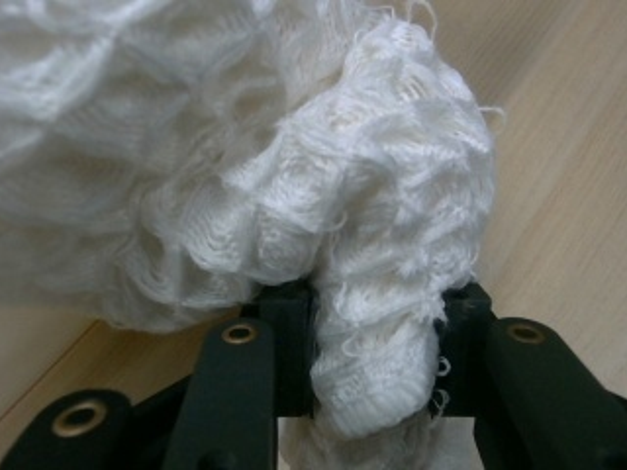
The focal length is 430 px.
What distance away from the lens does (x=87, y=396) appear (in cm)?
6.1

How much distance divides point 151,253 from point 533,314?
0.105m

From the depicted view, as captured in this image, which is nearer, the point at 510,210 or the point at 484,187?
the point at 484,187

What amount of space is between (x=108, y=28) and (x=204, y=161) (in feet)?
0.081

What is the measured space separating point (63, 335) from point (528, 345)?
128 millimetres

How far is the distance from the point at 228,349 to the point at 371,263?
0.029 m

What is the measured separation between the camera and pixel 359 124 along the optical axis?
2.91 inches

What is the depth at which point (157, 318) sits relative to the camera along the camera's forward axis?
0.089m

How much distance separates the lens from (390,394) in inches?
2.85

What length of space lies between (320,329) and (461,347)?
2.6 centimetres

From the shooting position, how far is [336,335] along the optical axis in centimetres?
7.7

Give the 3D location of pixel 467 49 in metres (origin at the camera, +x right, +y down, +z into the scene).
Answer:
(0.061, -0.074, 0.168)

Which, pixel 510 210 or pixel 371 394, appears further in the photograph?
pixel 510 210

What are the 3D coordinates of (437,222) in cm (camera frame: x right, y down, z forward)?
(2.3, -0.2, 7.8)

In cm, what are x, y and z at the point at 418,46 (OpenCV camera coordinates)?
(2.1, -3.7, 8.3)

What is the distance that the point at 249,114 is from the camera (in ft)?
0.256

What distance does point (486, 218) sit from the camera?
3.32 inches

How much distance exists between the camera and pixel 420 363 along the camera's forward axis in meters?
0.074

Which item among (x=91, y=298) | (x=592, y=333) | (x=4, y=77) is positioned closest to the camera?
(x=4, y=77)

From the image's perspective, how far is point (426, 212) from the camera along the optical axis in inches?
3.00

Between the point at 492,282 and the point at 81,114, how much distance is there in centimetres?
11.4

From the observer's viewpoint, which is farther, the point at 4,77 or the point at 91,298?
the point at 91,298

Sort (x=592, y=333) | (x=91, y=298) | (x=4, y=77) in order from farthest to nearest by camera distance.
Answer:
(x=592, y=333)
(x=91, y=298)
(x=4, y=77)
